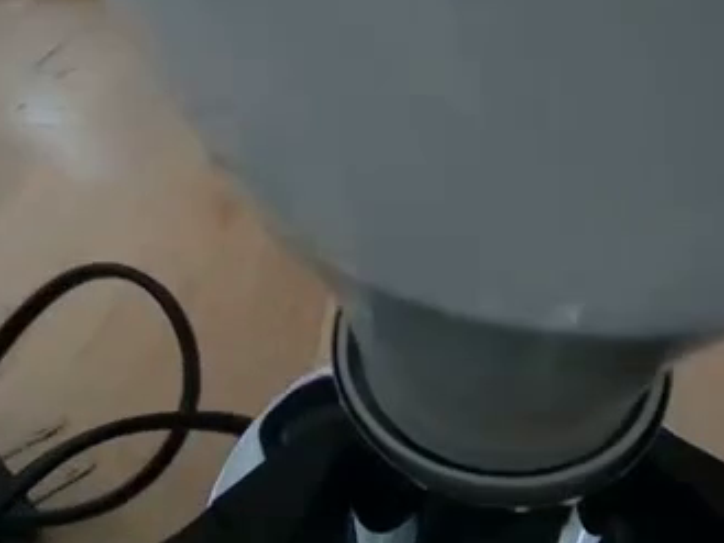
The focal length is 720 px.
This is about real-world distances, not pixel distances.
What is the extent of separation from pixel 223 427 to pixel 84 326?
0.066m

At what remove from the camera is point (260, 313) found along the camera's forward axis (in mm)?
221

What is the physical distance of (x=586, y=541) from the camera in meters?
0.091

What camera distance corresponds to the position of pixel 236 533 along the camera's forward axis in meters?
0.067

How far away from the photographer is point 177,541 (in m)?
0.066

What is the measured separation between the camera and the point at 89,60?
37.0 cm

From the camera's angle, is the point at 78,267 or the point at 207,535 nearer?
the point at 207,535

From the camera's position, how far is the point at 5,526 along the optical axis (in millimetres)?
166

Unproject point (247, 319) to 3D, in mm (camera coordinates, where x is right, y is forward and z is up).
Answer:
(-34, 219, -15)

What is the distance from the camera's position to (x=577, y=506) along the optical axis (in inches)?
3.40

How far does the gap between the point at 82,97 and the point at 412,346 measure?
31.4 centimetres

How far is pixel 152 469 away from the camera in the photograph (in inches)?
6.93

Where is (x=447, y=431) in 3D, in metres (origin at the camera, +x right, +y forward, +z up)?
(0.009, 0.076, -0.017)

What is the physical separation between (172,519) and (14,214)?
0.495 ft

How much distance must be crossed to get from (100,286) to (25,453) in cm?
6.6

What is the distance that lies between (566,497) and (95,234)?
21.6 centimetres

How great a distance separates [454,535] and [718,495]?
0.104 ft

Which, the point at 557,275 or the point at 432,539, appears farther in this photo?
the point at 432,539

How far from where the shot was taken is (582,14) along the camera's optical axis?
4.2 cm

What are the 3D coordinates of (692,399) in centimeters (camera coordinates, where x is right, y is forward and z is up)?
(9.3, 19.2, -3.6)

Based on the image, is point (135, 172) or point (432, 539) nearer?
point (432, 539)

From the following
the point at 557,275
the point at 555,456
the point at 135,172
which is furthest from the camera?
the point at 135,172

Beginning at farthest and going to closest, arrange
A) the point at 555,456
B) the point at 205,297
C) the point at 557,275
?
1. the point at 205,297
2. the point at 555,456
3. the point at 557,275
